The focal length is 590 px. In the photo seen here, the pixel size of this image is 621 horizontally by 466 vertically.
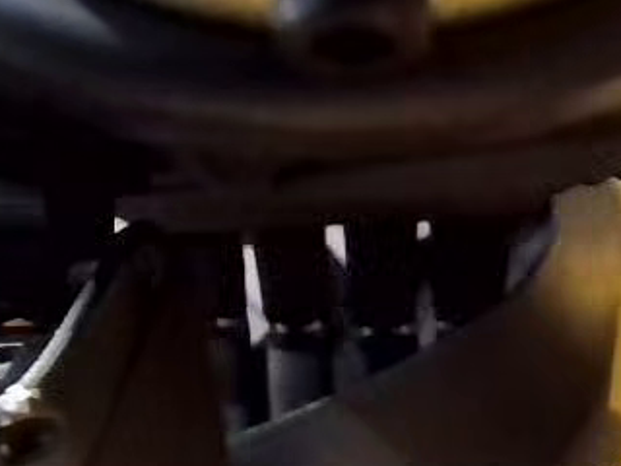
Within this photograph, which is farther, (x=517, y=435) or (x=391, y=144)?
(x=517, y=435)

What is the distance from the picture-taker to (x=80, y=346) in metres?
0.055

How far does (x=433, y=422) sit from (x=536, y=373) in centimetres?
1.9

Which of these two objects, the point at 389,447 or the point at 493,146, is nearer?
the point at 493,146

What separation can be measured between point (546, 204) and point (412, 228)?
19mm

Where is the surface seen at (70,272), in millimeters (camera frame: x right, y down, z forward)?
(-25, 4, 62)

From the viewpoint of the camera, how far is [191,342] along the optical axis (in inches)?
2.79

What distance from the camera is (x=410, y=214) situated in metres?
0.076

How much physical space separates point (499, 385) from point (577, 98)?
5.0 centimetres

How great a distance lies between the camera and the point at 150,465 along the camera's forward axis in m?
0.062

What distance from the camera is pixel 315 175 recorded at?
6.6cm

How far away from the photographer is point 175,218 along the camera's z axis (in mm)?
75

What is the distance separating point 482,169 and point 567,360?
0.048 m

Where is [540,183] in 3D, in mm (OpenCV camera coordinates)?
(27, -6, 71)

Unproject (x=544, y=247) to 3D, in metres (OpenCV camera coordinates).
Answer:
(0.035, 0.002, 0.090)

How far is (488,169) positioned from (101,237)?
43 millimetres

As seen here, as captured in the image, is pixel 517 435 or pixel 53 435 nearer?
pixel 53 435

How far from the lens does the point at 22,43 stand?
0.177ft

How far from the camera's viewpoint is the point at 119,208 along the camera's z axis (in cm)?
6.9

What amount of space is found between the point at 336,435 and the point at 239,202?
0.039 m

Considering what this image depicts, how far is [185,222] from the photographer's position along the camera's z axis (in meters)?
0.076
